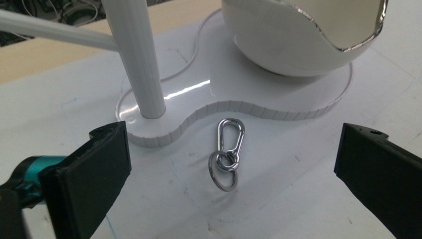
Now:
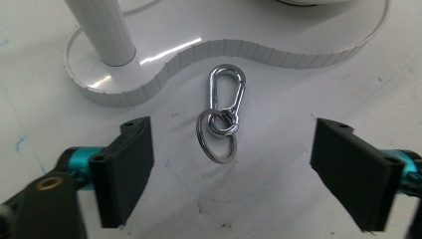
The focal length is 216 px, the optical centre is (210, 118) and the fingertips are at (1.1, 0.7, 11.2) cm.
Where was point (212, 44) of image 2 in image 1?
[220, 103]
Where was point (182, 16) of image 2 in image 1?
[199, 82]
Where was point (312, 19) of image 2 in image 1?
[293, 85]
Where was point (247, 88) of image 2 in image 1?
[246, 135]
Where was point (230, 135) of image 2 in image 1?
[233, 171]
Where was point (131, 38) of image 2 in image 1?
[164, 98]
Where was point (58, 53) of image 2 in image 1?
[111, 107]
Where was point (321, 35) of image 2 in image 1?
[301, 97]
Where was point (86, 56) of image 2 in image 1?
[132, 111]
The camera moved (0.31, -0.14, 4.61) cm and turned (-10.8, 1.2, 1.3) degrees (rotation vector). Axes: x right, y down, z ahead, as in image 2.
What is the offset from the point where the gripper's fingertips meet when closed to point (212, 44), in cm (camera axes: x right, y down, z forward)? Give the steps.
Same point in image 1: (220, 103)
Lens distortion: small
With the camera's turn undone = (220, 103) rotated by (10.8, -1.2, -1.3) degrees = (215, 61)
Shift in y = 61 - 44 = 17 px
Pixels from centre = 61 - 118 = -57 px
Depth = (focal length · move down - pixels from centre · move ahead) / shift = (216 · (-0.14) - (-57) · 4.61) / 17 = (-30.24 - (-262.77)) / 17 = 232.53 / 17 = 13.7 cm
Right of the camera = (x - centre x) · depth / focal length = (212 - 210) · 13.7 / 216 = 0.1 cm
Down from the camera = (y - centre y) · depth / focal length = (44 - 118) · 13.7 / 216 = -4.7 cm
Offset = (right, down, depth) - fingertips = (0.1, -4.7, 13.7) - (1.1, 0.7, 11.2) = (-1.0, -5.4, 2.5) cm
Would the fingertips close on that exact spot? no
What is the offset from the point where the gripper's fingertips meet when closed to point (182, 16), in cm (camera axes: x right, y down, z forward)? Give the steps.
Same point in image 1: (199, 82)
Lens distortion: small
With the camera's turn undone = (199, 82) rotated by (10.8, -1.2, -1.3) degrees = (192, 39)
Shift in y = 39 - 16 = 23 px
Pixels from centre = 39 - 118 = -79 px
Depth = (focal length · move down - pixels from centre · move ahead) / shift = (216 · (-0.14) - (-79) · 4.61) / 23 = (-30.24 - (-364.19)) / 23 = 333.95 / 23 = 14.5 cm
Right of the camera = (x - centre x) · depth / focal length = (182 - 210) · 14.5 / 216 = -1.9 cm
Down from the camera = (y - centre y) · depth / focal length = (16 - 118) · 14.5 / 216 = -6.8 cm
Offset = (right, down, depth) - fingertips = (-1.9, -6.8, 14.5) - (1.1, 0.7, 11.2) = (-3.0, -7.5, 3.3) cm
Would the fingertips close on that exact spot? no
